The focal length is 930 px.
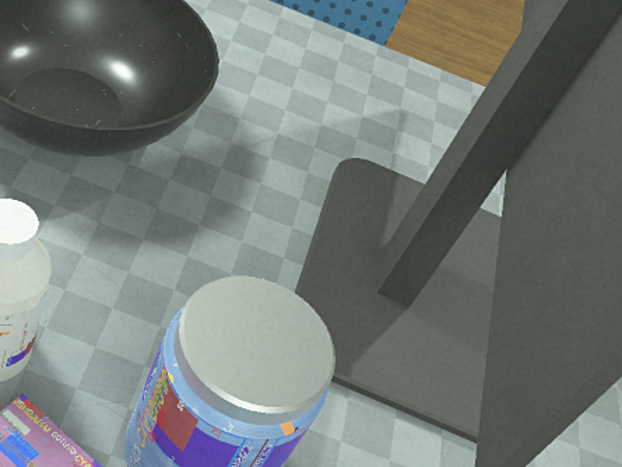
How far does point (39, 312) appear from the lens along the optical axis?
19.89 inches

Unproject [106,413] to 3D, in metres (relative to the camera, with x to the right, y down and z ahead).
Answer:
(-0.119, 0.105, 0.538)

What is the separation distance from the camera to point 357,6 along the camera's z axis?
1.73 m

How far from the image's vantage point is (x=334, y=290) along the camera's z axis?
0.65 metres

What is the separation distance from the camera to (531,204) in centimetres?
50.0

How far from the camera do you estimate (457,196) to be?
0.59 metres

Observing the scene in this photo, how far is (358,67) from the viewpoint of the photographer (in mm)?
861

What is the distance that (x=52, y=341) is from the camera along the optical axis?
556 mm

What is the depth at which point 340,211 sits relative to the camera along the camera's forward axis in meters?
0.71

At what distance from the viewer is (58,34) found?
0.72 m

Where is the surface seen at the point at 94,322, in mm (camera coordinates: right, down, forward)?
(-135, 56, 576)

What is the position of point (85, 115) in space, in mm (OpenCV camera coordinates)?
(-169, -89, 689)
